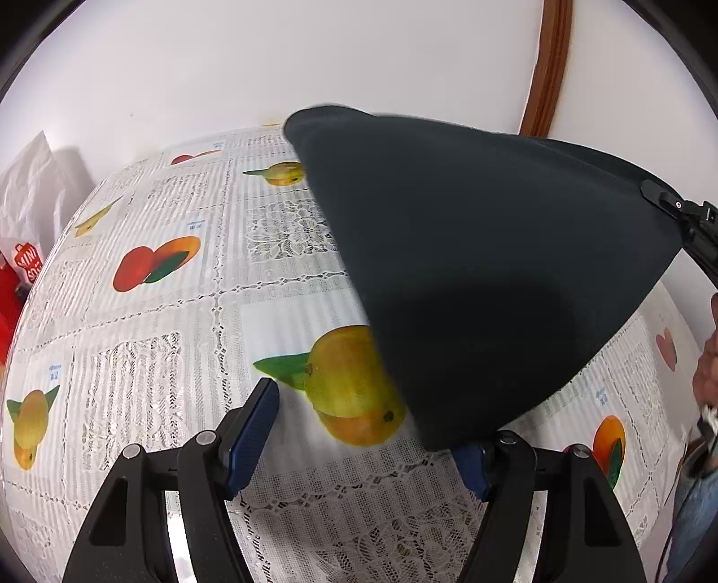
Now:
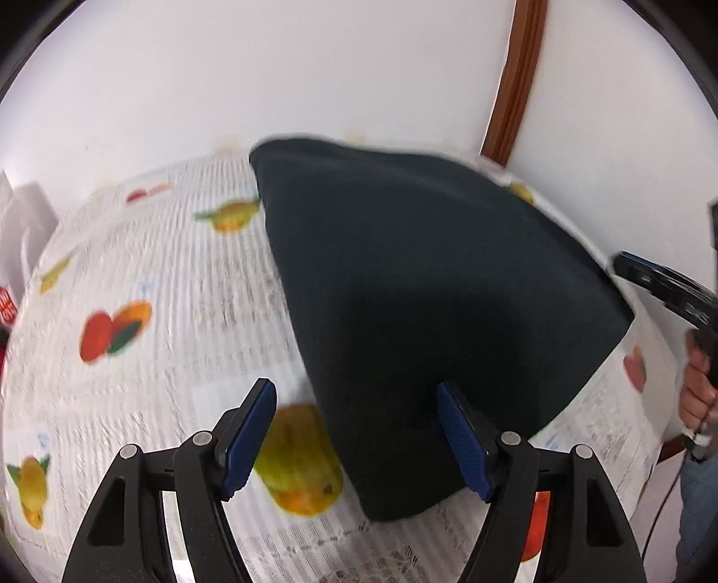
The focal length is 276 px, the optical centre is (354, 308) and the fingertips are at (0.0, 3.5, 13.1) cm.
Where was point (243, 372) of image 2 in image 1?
[299, 294]
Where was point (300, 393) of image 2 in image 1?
[359, 316]
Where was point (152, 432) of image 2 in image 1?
[187, 351]
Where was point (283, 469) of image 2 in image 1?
[338, 392]
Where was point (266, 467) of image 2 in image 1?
[317, 389]
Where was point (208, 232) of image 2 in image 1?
[262, 184]
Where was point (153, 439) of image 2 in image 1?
[186, 359]
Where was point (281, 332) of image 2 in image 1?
[340, 264]
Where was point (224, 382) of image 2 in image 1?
[277, 302]
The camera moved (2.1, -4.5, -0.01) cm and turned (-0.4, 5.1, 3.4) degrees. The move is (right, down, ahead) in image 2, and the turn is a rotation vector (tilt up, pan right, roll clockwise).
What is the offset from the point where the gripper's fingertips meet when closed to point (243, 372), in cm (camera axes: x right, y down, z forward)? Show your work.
Match in image 1: (299, 294)
Lens distortion: small
Corrected for the turn = (299, 294) rotated by (0.4, -5.1, -3.4) degrees = (272, 296)
Disparity in y = 296 - 372 = -76 px
Pixels from centre = 296 - 308 = -12 px
Depth = (focal length * move down - pixels from centre * move ahead) / disparity = (276 * (-4.5) - (-12) * (-0.01)) / (-76) = (-1242 - 0.12) / (-76) = -1242.12 / (-76) = 16.3 cm
Right of the camera ≈ -7.1 cm
Down from the camera ≈ 4.1 cm
Offset = (right, down, depth) - fingertips = (-7.1, 4.1, 16.3) - (0.0, 3.5, 13.1) = (-7.1, 0.6, 3.2) cm
Would the fingertips close on that exact spot? no
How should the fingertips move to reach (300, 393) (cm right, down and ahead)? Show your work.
Match in image 1: (359, 316)
Lens distortion: small
Corrected for the turn = (359, 316) rotated by (0.4, -5.1, -3.4) degrees = (335, 315)
Disparity in y = 315 - 393 = -78 px
Pixels from centre = 315 - 308 = 7 px
Depth = (focal length * move down - pixels from centre * move ahead) / disparity = (276 * (-4.5) - 7 * (-0.01)) / (-78) = (-1242 - (-0.07)) / (-78) = -1241.93 / (-78) = 15.9 cm
Right of the camera ≈ -3.3 cm
Down from the camera ≈ 5.1 cm
Offset = (right, down, depth) - fingertips = (-3.3, 5.1, 15.9) - (0.0, 3.5, 13.1) = (-3.3, 1.6, 2.8) cm
Would the fingertips close on that exact spot? no
